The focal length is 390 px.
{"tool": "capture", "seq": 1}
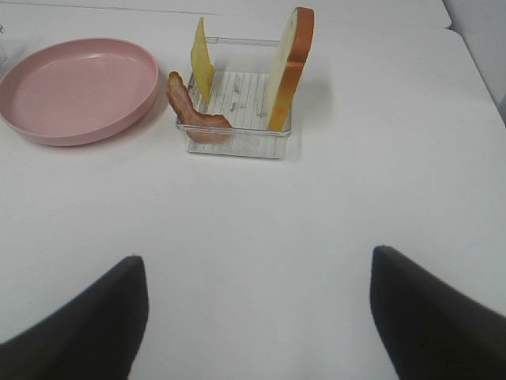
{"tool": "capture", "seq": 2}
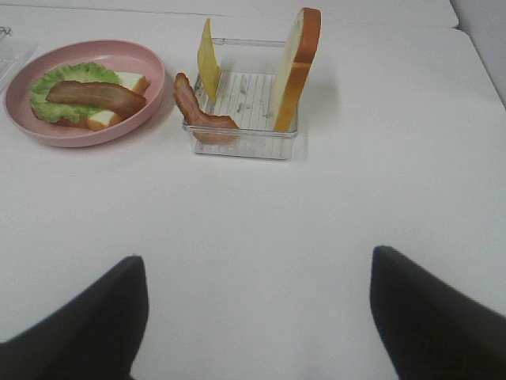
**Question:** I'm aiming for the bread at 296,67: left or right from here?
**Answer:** right

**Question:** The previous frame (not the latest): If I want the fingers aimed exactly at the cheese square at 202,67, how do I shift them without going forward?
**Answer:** left 5.8 cm, then up 1.8 cm

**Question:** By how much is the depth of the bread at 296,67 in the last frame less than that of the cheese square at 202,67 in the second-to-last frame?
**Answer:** 10.3 cm

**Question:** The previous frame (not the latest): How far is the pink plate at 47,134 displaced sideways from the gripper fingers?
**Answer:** left 24.2 cm

